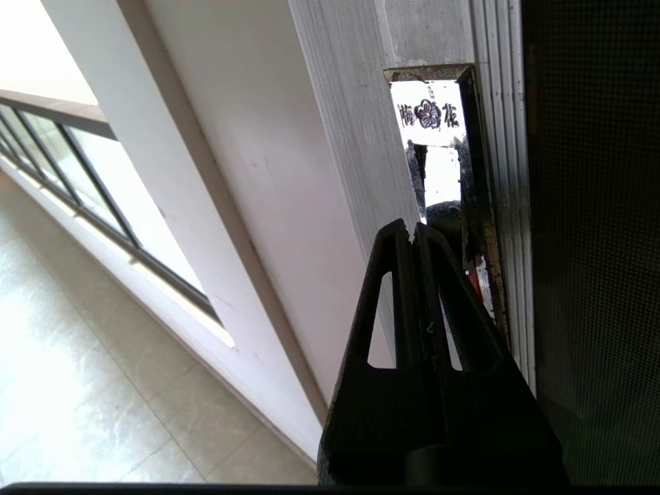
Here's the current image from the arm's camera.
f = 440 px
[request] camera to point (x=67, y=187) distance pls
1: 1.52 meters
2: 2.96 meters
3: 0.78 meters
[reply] 2
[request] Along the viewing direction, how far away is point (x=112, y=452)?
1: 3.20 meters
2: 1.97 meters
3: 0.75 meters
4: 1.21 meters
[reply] 2
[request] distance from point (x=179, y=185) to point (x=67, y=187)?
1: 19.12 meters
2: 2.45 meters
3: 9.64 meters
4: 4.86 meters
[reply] 2
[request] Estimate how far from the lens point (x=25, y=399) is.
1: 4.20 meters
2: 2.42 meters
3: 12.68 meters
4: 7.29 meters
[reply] 2
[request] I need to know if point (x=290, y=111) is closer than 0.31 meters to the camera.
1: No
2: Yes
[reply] 1
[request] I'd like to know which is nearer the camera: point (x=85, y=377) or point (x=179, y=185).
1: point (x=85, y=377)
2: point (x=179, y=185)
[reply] 2
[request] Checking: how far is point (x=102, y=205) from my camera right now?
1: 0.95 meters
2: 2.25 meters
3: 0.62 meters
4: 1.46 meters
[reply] 2
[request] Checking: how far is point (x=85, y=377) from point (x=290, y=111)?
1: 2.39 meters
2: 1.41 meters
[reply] 1
